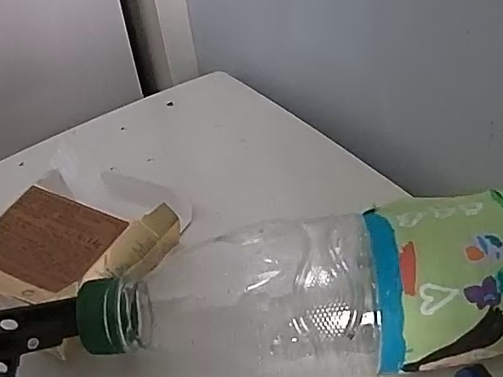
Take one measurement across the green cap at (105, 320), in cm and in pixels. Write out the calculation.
True span ≈ 2.5 cm
Opposite edges: (103, 279), (108, 354)
Span in the image = √((108 - 103)² + (354 - 279)²) = 75 px
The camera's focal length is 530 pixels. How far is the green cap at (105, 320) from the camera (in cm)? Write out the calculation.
Distance from the camera = focal length × true span / span in the image = 530 × 2.5 / 75 = 17.7 cm
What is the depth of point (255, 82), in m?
0.39
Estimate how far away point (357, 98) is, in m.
0.29
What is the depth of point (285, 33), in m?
0.32
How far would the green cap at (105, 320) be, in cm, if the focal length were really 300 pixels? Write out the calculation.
Distance from the camera = focal length × true span / span in the image = 300 × 2.5 / 75 = 10.0 cm
